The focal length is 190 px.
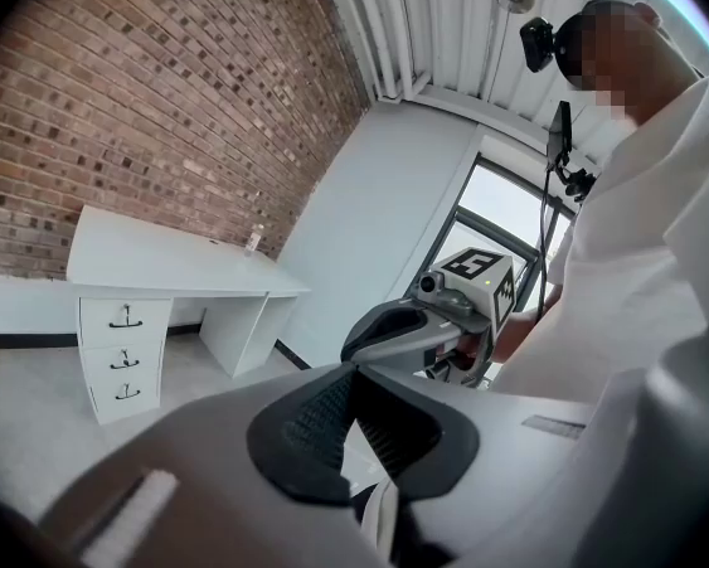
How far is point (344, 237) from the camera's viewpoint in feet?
5.12

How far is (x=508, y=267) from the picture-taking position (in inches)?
6.24

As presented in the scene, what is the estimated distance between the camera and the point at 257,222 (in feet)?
4.30

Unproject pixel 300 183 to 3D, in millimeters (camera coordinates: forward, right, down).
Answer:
(1448, -458, -849)

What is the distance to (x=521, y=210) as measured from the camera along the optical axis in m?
1.42

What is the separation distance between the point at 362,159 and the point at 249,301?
1504mm

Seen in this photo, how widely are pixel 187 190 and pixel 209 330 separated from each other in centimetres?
96.0

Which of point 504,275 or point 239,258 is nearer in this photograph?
point 504,275

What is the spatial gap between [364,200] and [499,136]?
1404mm

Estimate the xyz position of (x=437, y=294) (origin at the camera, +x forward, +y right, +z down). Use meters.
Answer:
(0.194, 0.089, 0.011)

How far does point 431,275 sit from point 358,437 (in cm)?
154.2

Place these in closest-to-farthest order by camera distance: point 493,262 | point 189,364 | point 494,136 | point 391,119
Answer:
1. point 493,262
2. point 189,364
3. point 494,136
4. point 391,119

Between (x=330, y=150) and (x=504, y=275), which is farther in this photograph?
(x=330, y=150)

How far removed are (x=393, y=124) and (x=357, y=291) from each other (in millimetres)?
1634

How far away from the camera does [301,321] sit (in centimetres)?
166.5

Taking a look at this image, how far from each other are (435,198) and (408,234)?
0.38 meters

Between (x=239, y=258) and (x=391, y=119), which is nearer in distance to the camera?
(x=239, y=258)

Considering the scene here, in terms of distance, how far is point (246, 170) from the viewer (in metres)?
1.00

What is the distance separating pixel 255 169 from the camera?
1.05 meters

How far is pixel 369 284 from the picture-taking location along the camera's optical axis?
4.937 feet

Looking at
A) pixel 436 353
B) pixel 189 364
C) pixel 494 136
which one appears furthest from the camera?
pixel 494 136

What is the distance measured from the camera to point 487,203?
151.4 centimetres

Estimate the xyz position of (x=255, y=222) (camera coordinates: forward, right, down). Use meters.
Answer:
(1.293, -0.751, -0.461)
